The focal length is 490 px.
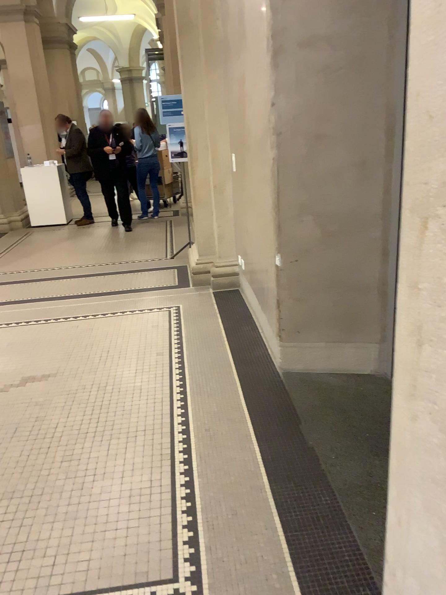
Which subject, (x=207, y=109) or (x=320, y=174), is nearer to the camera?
(x=320, y=174)

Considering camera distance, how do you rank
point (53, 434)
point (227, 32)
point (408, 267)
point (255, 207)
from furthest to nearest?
1. point (227, 32)
2. point (255, 207)
3. point (53, 434)
4. point (408, 267)

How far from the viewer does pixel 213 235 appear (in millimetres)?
4711

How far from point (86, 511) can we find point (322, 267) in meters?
1.73

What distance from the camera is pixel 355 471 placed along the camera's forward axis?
217cm

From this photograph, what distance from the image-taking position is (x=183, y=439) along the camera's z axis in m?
2.48

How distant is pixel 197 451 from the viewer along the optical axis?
238cm

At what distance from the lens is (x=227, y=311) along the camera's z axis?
4.11m

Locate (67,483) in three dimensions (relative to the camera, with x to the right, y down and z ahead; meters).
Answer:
(-0.70, 0.84, 2.21)

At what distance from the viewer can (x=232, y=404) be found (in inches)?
109

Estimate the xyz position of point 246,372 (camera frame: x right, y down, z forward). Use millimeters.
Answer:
(139, 475, 3088)

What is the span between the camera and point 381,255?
274 centimetres

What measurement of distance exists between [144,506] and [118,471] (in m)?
0.28

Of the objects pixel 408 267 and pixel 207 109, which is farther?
pixel 207 109

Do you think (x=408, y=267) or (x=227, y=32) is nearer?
(x=408, y=267)

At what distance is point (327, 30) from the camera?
7.92 ft

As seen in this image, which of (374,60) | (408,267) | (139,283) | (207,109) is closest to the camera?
(408,267)

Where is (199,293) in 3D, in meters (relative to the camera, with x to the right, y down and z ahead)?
(-0.23, -0.03, 4.64)

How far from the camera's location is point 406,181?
2.63ft

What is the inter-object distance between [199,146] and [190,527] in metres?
3.52

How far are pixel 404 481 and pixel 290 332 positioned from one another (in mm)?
2067

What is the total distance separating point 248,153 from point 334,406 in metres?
1.87

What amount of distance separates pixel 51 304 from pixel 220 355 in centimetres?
205
